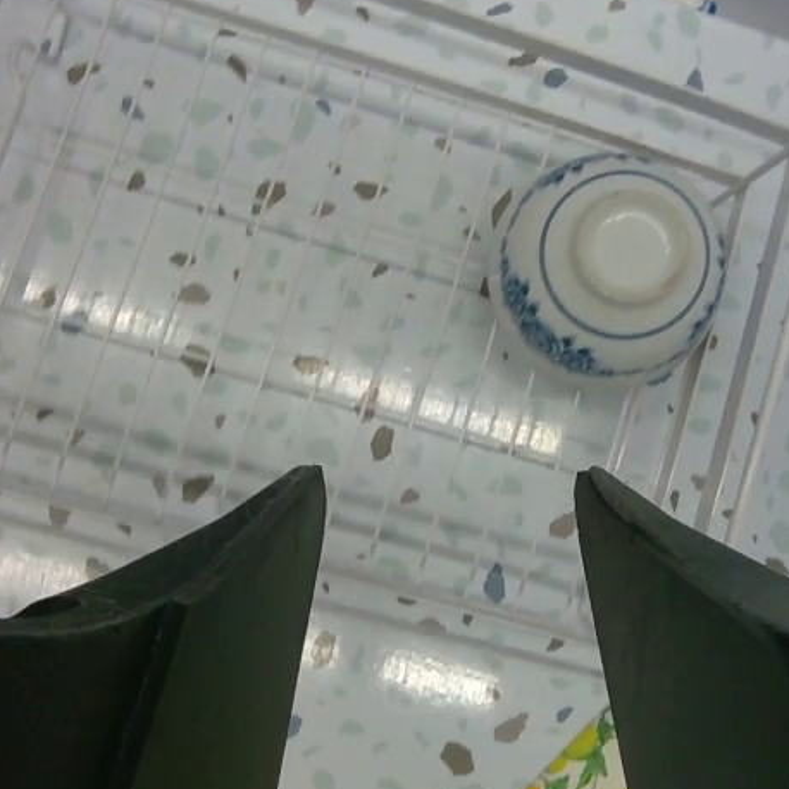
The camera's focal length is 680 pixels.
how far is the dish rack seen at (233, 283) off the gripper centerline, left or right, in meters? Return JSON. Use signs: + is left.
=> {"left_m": 0.124}
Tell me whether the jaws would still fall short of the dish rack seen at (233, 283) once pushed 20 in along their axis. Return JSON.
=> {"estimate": false}
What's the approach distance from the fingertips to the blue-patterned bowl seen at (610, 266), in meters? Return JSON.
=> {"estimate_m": 0.147}
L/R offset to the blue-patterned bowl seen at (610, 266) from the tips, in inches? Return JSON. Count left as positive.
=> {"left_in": -2.7}
